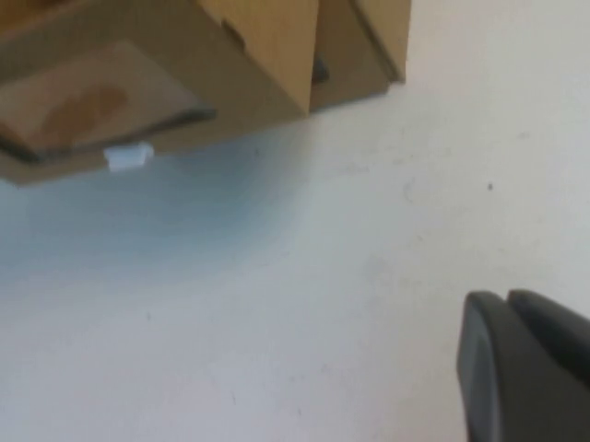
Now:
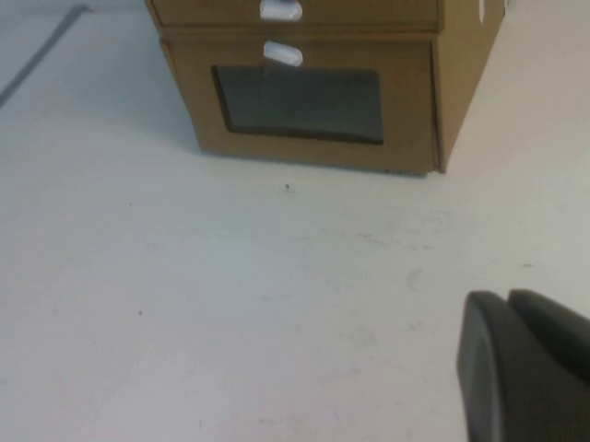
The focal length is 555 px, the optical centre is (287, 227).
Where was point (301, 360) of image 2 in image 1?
[307, 310]
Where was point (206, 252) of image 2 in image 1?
[185, 233]
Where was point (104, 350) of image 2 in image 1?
[114, 365]
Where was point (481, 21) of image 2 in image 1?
out of view
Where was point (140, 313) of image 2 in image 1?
[138, 317]
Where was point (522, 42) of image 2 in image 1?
out of view
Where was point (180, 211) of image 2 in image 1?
[148, 201]
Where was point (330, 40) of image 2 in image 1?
out of view
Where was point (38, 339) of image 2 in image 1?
[50, 376]
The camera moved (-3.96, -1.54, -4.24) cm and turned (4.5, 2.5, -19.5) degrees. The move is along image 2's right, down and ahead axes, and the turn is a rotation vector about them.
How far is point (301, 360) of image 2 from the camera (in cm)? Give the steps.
Same point in image 1: (307, 310)
Lens distortion: small
With the camera's turn undone = (307, 310) rotated by (-4.5, -2.5, 19.5) degrees = (247, 352)
Disparity in x = 247 - 301 = -54 px
Pixels from centre = 247 - 287 = -40 px
Depth = (focal length * move right - pixels from centre * move ahead) / disparity = (555 * (-3.96) - (-40) * (-4.24)) / (-54) = (-2197.8 - 169.6) / (-54) = -2367.4 / (-54) = 43.8 cm
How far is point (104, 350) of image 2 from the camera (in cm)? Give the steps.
Same point in image 1: (114, 365)
Lens distortion: small
With the camera's turn undone = (114, 365) rotated by (-4.5, -2.5, 19.5) degrees = (39, 341)
Disparity in x = 39 - 104 = -65 px
Pixels from centre = 39 - 287 = -248 px
Depth = (focal length * move right - pixels from centre * move ahead) / disparity = (555 * (-3.96) - (-248) * (-4.24)) / (-65) = (-2197.8 - 1051.52) / (-65) = -3249.32 / (-65) = 50.0 cm
